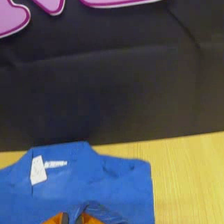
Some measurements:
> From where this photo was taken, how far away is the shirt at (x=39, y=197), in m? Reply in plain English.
The estimated depth of the shirt at (x=39, y=197) from the camera is 0.366 m.
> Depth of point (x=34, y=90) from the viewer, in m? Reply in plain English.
Relative to the camera, point (x=34, y=90) sits at a depth of 0.422 m.
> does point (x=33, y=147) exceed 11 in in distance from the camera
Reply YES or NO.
YES.
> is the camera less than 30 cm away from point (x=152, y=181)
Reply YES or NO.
NO.
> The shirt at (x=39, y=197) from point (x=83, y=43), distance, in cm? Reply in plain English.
Between the shirt at (x=39, y=197) and point (x=83, y=43), the distance is 32.2 cm.
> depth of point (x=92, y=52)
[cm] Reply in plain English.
Along the camera's viewing axis, point (x=92, y=52) is 36.6 cm out.
